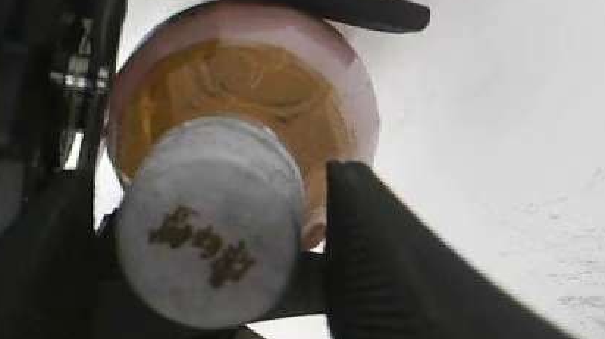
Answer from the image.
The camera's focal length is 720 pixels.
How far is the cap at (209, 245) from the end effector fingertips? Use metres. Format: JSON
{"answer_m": 0.016}
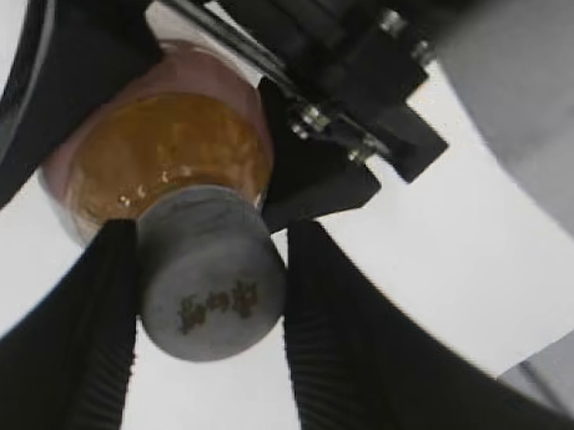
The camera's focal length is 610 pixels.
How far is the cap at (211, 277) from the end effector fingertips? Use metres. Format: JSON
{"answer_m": 0.017}
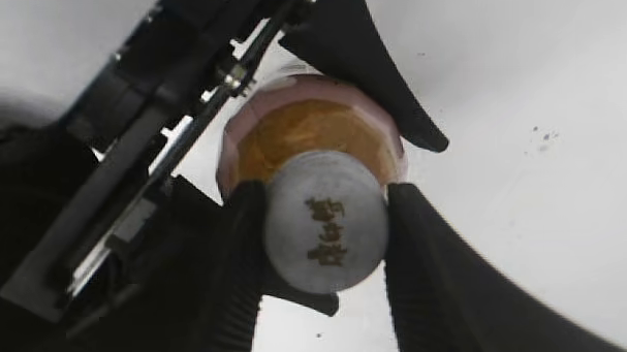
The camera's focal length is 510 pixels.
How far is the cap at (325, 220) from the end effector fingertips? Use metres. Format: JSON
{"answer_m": 0.015}
